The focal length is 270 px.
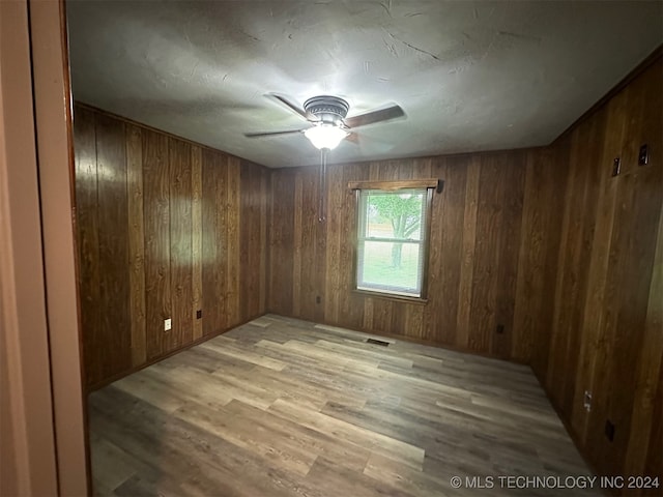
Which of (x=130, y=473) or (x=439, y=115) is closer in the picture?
(x=130, y=473)

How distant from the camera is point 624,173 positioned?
157 cm

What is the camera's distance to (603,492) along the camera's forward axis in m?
1.51

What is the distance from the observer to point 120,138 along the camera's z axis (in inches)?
91.7

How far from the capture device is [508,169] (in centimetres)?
291

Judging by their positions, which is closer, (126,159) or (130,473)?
(130,473)

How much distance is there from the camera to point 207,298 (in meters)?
3.31

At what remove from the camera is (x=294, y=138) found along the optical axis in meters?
2.65

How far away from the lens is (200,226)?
3.13 metres

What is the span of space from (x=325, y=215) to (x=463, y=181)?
1.80m

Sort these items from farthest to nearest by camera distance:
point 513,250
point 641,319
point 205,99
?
point 513,250 → point 205,99 → point 641,319

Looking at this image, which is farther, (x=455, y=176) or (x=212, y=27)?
(x=455, y=176)

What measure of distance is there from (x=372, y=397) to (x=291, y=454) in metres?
0.85

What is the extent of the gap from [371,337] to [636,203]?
2777 millimetres

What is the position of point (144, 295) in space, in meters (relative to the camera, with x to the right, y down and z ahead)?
(-1.83, 0.46, 2.62)

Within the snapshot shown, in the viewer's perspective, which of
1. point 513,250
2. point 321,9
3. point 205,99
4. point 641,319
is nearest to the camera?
point 321,9

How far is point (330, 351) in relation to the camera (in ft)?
10.2

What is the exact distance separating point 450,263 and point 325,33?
8.93 ft

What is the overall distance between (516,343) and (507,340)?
0.09 m

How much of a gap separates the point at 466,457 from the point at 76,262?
7.33 feet

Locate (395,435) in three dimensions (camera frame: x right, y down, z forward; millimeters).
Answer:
(448, 1315, 1884)

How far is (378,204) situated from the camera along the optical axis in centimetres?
358

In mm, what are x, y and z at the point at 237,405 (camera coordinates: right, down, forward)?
(-748, 1252, 2137)
